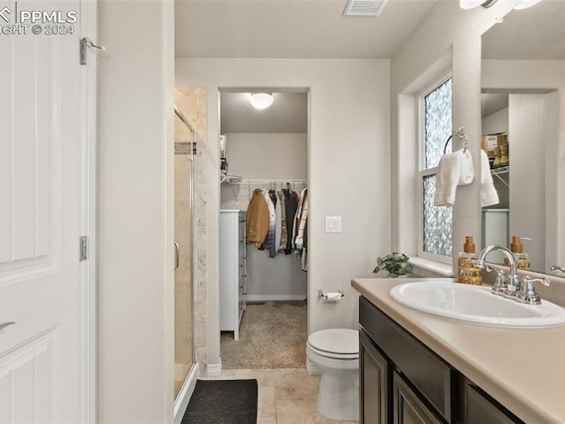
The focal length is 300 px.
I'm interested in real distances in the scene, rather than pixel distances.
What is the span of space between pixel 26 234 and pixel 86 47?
2.32 feet

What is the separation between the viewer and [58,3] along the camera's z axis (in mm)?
990

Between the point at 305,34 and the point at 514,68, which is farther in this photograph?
the point at 305,34

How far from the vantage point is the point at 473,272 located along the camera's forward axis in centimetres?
136

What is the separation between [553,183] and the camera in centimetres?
114

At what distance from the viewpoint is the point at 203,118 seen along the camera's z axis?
2337mm

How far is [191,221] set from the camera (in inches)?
88.0

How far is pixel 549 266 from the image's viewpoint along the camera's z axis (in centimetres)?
116

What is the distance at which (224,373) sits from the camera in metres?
2.32

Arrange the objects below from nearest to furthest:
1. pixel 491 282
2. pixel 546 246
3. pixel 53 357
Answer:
pixel 53 357
pixel 546 246
pixel 491 282

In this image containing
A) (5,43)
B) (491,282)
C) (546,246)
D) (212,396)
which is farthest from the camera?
(212,396)

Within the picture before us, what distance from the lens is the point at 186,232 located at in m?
2.11

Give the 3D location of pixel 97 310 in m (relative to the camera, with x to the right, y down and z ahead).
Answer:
(-0.74, 0.39, 1.18)

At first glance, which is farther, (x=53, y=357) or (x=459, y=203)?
(x=459, y=203)

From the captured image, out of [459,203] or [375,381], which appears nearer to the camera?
[375,381]

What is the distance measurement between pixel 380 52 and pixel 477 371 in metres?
2.28

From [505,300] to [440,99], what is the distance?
144 cm

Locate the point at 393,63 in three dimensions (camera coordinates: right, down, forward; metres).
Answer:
(0.85, -1.15, 2.36)

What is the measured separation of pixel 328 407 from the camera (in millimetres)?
1835

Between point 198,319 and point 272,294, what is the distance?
2.01m

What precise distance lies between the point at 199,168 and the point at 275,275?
7.67ft

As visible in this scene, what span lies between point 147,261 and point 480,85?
1.70 meters

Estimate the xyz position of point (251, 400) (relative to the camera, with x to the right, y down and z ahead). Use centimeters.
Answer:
(-21, 123, 197)
